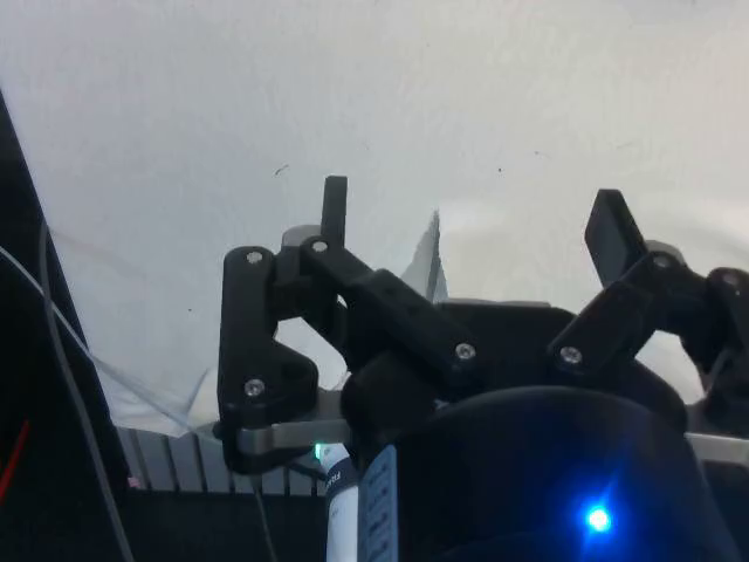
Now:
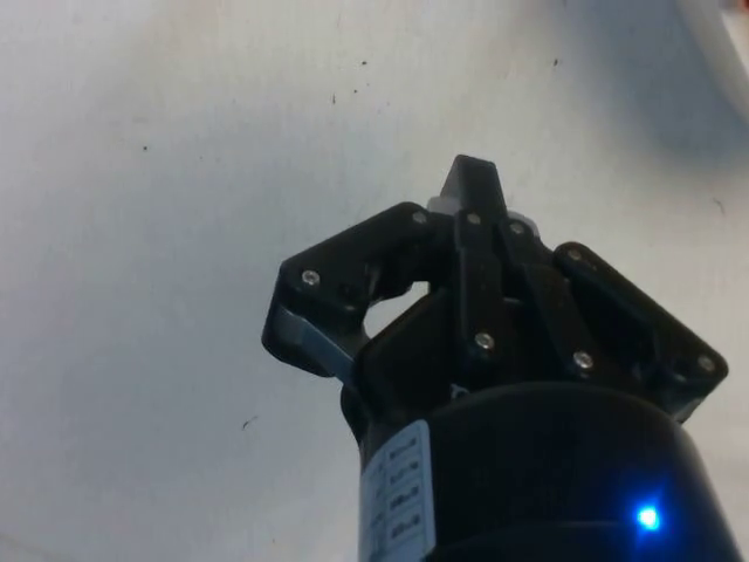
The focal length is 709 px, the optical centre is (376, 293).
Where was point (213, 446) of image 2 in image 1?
[255, 189]
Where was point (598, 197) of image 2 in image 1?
out of view
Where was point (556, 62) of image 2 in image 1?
out of view
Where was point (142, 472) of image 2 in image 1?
[195, 208]
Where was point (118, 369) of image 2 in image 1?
[177, 116]
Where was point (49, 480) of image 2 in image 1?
[118, 211]
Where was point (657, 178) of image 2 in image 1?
out of view
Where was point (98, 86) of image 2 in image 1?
out of view
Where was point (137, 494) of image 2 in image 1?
[191, 227]
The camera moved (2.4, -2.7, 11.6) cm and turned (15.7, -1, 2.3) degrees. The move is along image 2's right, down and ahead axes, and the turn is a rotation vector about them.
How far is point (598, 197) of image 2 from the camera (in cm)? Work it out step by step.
In image 1: out of view, so can't triangulate
Estimated depth ≈ 44.3 cm
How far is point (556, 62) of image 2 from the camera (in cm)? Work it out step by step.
In image 1: out of view, so can't triangulate
Estimated depth ≈ 40.5 cm
